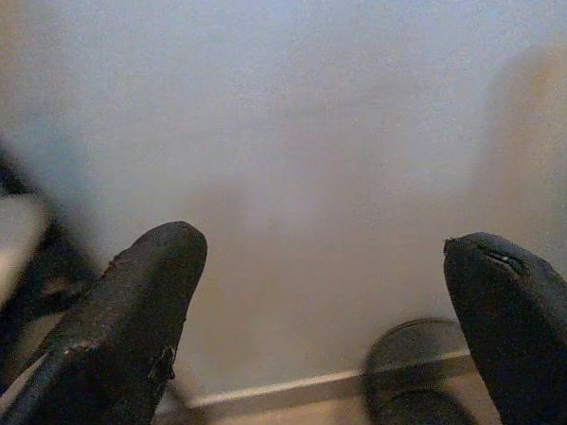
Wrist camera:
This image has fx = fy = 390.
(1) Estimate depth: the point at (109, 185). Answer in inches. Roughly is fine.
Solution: Measured from the camera, the point at (109, 185) is 17 inches away.
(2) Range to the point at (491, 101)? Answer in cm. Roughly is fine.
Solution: The estimated depth of the point at (491, 101) from the camera is 40 centimetres.
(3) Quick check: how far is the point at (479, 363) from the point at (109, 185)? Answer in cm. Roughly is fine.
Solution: From the point at (479, 363) to the point at (109, 185) it is 41 centimetres.
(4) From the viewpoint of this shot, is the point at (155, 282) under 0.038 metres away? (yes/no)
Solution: no
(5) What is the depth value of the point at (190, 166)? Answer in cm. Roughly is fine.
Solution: Looking through the camera, the point at (190, 166) is about 41 centimetres away.
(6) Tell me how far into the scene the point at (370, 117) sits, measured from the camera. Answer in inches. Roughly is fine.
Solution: The point at (370, 117) has a depth from the camera of 16 inches.
